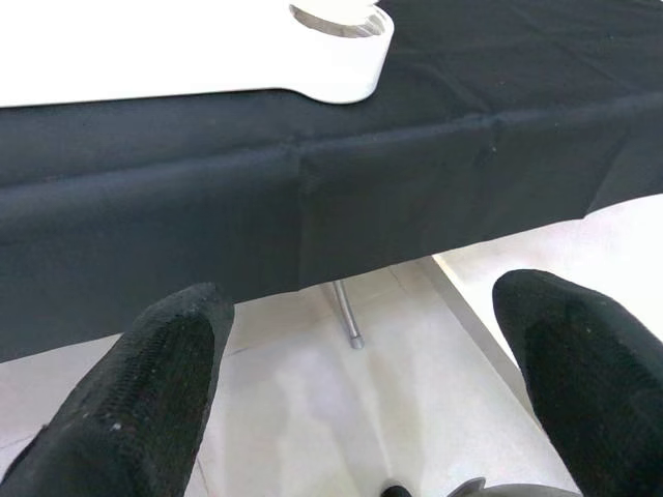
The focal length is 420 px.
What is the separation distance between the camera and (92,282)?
249 mm

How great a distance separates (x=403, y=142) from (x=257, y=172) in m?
0.10

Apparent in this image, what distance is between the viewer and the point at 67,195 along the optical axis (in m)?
0.21

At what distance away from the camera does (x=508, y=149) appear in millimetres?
312

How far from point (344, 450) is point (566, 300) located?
880 mm

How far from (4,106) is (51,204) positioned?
6.7 centimetres

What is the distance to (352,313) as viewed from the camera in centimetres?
105.5

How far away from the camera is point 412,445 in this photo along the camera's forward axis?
2.873 ft

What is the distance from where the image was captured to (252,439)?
842mm

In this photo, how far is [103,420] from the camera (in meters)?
0.06

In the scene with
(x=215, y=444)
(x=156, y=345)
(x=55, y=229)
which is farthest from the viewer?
(x=215, y=444)

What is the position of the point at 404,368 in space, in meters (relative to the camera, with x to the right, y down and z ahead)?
(0.164, 0.284, 0.978)

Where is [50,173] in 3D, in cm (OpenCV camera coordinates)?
(-14.6, -3.8, 21.5)

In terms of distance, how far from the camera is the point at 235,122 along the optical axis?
0.26 meters

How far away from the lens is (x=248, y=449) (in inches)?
32.61

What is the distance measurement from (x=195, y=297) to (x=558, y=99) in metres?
0.35

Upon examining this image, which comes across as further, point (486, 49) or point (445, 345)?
point (445, 345)

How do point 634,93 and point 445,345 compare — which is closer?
point 634,93

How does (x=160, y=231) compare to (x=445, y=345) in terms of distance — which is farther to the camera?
(x=445, y=345)

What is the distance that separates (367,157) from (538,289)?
195mm

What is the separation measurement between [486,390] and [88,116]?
967mm

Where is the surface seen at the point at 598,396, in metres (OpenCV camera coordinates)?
(0.042, 0.024, 0.066)

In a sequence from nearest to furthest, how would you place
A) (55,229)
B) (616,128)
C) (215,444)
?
(55,229) < (616,128) < (215,444)
